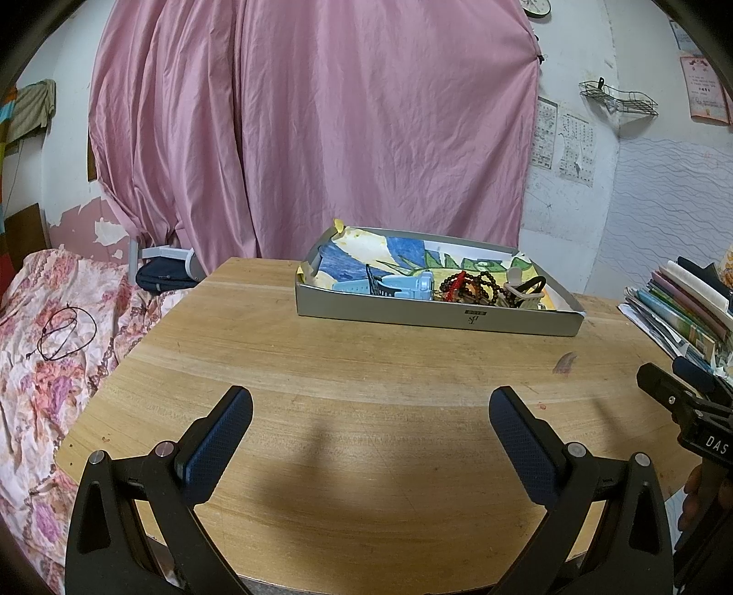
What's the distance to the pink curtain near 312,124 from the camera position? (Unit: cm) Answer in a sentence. Relative to the camera, the pink curtain near 312,124 sits at a depth of 75.6 cm.
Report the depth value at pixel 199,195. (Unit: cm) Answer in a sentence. From the viewpoint of this photo, pixel 199,195 is 64.8 cm away.
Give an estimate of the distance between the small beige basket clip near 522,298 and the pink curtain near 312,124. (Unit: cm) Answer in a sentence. In the real scene, the small beige basket clip near 522,298 and the pink curtain near 312,124 are separated by 82.7 cm, point to point.
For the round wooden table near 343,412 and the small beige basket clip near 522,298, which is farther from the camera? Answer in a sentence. In terms of distance to the camera, between the round wooden table near 343,412 and the small beige basket clip near 522,298 the larger belongs to the small beige basket clip.
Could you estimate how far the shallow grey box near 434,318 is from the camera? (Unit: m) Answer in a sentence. The shallow grey box near 434,318 sits 0.280 m from the camera.
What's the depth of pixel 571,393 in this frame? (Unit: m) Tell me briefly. In camera coordinates, pixel 571,393 has a depth of 0.208 m.
